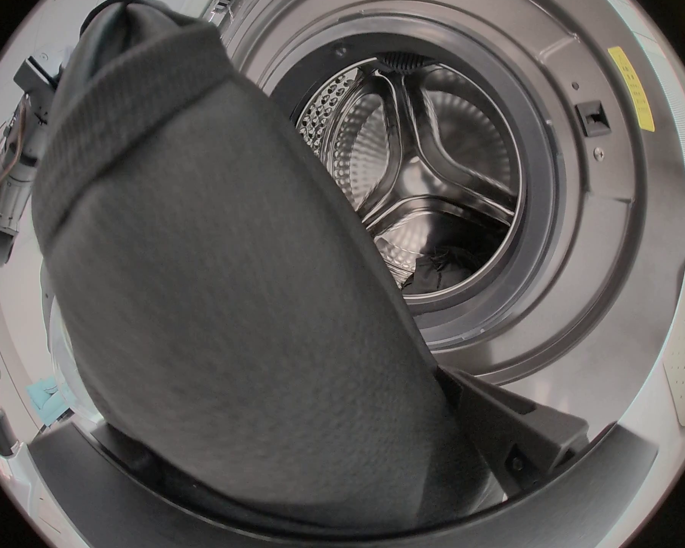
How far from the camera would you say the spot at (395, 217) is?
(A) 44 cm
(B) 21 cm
A
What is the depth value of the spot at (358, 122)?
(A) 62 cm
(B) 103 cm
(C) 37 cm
C
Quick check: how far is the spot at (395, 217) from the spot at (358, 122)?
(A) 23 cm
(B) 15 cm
A
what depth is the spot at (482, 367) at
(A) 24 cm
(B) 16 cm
B
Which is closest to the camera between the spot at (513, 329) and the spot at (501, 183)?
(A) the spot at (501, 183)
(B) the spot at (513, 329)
B
